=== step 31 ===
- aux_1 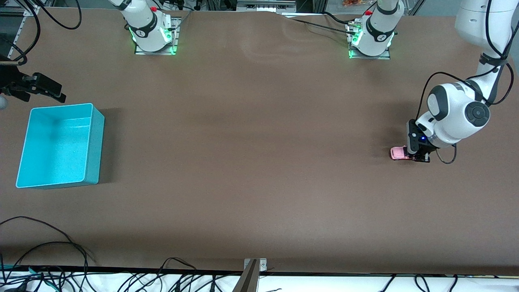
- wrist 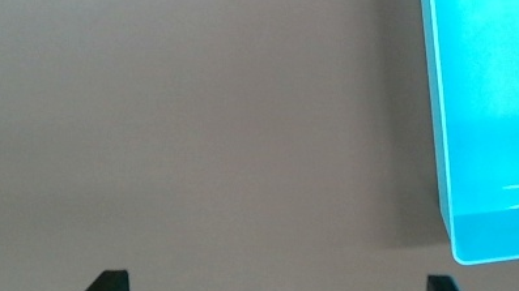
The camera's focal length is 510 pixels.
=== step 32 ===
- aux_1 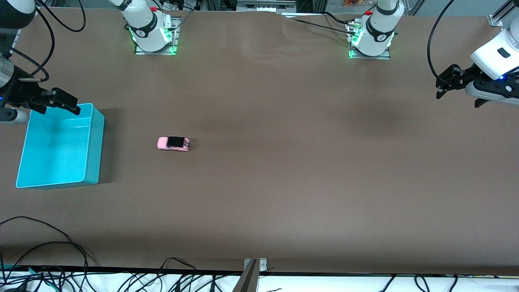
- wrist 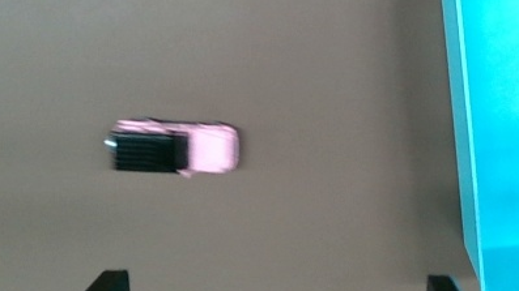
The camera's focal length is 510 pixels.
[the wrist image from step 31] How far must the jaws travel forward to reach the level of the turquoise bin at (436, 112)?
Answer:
38.4 cm.
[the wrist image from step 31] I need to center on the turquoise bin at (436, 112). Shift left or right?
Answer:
Right.
